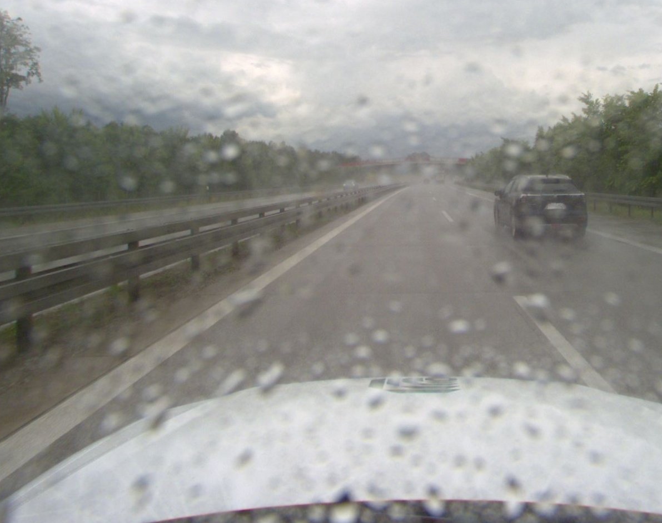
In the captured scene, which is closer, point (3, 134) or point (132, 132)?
point (3, 134)

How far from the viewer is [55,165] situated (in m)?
31.4

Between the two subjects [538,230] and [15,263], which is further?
[538,230]

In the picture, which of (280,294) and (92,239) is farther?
(280,294)

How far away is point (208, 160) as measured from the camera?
172ft

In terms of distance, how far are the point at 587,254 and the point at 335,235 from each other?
672 cm

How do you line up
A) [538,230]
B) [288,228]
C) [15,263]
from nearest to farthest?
[15,263] → [538,230] → [288,228]

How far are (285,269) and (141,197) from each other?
33.7 m

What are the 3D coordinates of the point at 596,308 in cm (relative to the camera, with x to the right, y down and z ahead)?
(311, 54, 606)

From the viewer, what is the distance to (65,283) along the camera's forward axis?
5.69 m

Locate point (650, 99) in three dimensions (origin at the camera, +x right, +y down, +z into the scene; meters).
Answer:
(13.97, -6.90, 21.12)

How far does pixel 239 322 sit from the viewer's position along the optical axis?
20.1 feet

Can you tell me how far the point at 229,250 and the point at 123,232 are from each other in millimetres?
5957

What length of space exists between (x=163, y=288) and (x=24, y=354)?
9.46 ft

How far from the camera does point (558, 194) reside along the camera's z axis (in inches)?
416

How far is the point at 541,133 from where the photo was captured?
43.8 m

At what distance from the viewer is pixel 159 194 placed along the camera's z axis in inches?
1600

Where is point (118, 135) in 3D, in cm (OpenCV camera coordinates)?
(-1406, -862, 3789)

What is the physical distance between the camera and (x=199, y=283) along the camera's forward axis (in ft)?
28.7

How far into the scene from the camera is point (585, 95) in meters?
29.3

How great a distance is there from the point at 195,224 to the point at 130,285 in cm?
184

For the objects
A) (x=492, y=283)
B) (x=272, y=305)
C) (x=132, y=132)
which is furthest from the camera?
(x=132, y=132)

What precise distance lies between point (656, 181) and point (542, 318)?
19.2m
